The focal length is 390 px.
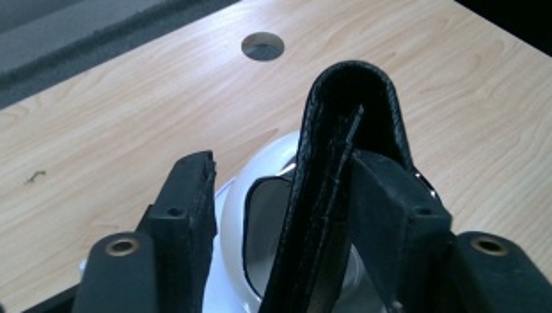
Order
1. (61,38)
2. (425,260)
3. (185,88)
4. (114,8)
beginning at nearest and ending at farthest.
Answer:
(425,260) → (185,88) → (61,38) → (114,8)

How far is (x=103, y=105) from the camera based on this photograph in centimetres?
38.0

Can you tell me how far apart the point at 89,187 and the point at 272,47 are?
24.9cm

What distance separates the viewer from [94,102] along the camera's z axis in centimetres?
38.1

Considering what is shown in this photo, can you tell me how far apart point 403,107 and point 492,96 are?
0.098 metres

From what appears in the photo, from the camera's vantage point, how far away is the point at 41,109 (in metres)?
0.372

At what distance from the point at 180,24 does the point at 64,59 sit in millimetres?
413

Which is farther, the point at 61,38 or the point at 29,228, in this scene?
the point at 61,38

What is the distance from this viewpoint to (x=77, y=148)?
0.350 metres

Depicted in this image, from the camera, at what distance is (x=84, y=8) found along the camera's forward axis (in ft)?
4.537

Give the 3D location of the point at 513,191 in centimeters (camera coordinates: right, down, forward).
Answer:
(20.9, 3.1, 35.7)

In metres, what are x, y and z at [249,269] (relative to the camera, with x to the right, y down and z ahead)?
(-0.015, 0.060, 0.206)

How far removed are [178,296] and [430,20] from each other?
19.63 inches

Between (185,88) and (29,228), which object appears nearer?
(29,228)

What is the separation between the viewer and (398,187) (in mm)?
86

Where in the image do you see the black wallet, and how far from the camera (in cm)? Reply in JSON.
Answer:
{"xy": [338, 168], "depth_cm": 10.7}

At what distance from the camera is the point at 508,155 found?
0.379m

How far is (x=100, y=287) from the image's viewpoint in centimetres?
5.8
